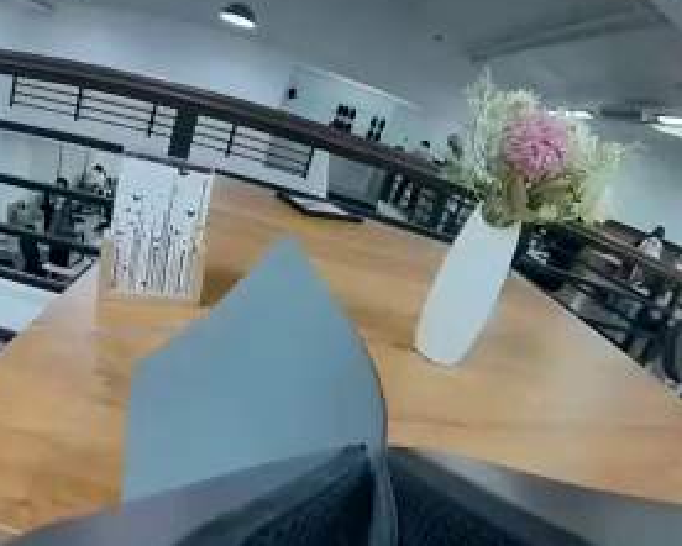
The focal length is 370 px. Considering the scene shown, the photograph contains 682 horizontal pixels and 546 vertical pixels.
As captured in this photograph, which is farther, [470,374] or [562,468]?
[470,374]

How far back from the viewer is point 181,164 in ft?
1.16

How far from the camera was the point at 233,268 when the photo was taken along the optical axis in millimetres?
502

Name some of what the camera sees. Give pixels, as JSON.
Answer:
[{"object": "cover", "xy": [253, 389]}]

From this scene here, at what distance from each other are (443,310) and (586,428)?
9.31 inches

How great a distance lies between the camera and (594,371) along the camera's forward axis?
0.56 m

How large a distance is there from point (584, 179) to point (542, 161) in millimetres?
50

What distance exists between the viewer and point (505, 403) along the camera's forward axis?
0.39 metres

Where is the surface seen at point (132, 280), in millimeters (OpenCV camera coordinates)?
(-210, 7, 353)

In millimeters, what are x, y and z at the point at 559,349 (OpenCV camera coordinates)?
(400, 142, 612)

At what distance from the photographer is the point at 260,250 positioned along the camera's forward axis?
0.60 m

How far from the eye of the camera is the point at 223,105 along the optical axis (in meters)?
1.06

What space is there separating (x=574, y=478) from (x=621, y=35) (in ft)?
16.17

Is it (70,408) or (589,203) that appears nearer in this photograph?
(70,408)

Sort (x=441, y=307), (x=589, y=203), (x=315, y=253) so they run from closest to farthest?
(x=589, y=203)
(x=441, y=307)
(x=315, y=253)

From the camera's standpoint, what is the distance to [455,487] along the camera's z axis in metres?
0.08

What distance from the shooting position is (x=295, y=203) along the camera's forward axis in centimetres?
95.2

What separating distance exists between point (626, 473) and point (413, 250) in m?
0.70
